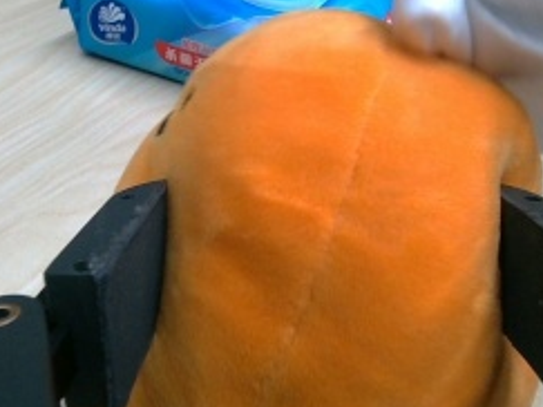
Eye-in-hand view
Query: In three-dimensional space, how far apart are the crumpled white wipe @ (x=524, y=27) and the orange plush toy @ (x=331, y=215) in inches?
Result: 1.9
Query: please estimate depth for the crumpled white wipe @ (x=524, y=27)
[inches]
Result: 3.3
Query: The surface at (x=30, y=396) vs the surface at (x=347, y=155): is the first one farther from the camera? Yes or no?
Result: no
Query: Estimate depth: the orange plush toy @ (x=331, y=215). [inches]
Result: 2.9
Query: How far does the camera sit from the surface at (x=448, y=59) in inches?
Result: 3.6
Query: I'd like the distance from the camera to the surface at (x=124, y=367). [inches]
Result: 2.8
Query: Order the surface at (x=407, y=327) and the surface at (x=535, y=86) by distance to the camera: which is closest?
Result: surface at (x=407, y=327)
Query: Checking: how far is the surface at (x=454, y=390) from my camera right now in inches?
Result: 3.0
